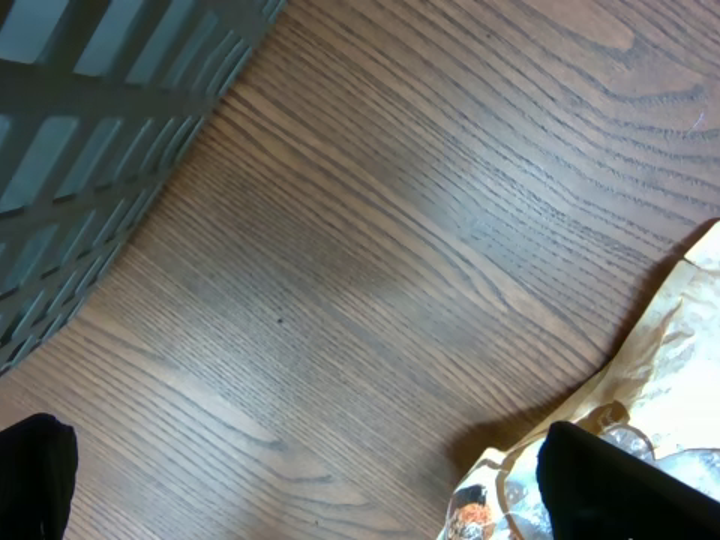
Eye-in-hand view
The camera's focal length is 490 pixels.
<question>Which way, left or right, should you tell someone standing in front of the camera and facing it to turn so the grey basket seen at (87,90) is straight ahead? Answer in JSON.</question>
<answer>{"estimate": "right"}</answer>
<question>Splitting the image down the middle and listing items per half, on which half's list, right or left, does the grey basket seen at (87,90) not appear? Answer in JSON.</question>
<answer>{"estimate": "right"}</answer>
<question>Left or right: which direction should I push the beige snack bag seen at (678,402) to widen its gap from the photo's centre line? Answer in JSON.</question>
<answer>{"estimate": "right"}</answer>
